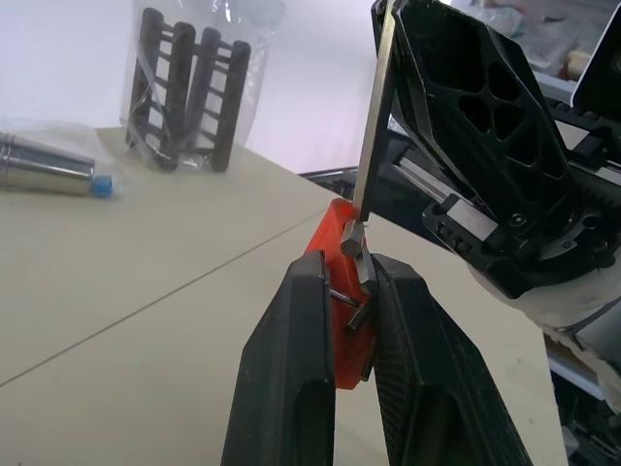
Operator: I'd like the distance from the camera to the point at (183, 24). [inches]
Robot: roughly 18.6 in
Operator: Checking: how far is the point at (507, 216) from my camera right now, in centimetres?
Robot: roughly 10.0 cm
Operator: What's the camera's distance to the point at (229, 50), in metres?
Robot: roughly 0.518 m
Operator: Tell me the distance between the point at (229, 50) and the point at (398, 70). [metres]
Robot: roughly 0.507 m
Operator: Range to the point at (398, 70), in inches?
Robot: roughly 3.2 in
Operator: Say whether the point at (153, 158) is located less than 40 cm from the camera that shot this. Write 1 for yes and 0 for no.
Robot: 0
